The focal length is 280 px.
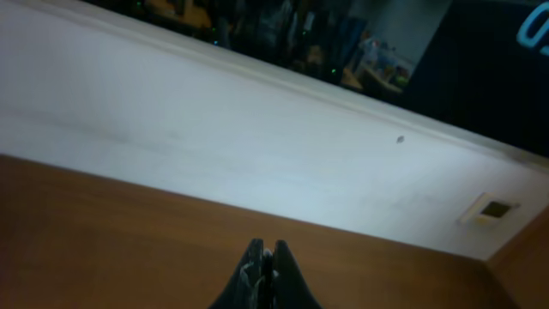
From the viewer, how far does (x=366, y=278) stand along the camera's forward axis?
2.380 ft

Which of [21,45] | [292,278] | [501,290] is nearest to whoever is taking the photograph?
[292,278]

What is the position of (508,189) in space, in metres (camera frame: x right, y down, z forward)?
(0.664, 0.098, 0.785)

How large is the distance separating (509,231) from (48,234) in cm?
124.8

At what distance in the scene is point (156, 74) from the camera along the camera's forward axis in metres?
0.584

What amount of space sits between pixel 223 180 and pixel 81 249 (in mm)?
331

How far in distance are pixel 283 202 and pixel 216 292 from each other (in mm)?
301

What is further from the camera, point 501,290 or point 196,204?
point 501,290

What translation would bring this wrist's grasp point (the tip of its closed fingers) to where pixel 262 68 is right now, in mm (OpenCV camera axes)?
(-28, -222, 511)

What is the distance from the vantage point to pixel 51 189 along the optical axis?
620 mm

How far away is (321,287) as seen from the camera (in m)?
0.655

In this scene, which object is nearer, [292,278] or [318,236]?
[292,278]

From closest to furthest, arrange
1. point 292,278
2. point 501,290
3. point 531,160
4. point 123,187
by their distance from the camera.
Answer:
point 292,278 < point 123,187 < point 531,160 < point 501,290

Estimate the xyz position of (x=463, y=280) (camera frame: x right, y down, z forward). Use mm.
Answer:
(581, 387, 850)

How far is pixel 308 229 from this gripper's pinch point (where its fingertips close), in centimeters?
73.3

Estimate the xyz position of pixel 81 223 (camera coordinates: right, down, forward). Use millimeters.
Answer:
(-405, 144, 578)

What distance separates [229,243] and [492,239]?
33.87 inches

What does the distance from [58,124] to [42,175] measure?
12.6cm

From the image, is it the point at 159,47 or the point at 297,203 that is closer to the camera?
the point at 159,47

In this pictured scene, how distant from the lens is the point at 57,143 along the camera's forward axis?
651 millimetres

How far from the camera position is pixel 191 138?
663 millimetres

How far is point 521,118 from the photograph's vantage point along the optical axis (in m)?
0.764

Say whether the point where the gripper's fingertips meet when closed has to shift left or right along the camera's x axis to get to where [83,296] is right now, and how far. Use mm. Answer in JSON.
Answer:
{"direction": "left", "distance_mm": 327}

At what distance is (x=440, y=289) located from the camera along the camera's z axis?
0.785m

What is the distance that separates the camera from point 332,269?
0.710m

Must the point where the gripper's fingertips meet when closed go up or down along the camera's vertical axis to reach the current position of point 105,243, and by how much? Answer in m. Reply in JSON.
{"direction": "down", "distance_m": 0.146}

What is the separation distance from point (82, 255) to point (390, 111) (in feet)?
2.361
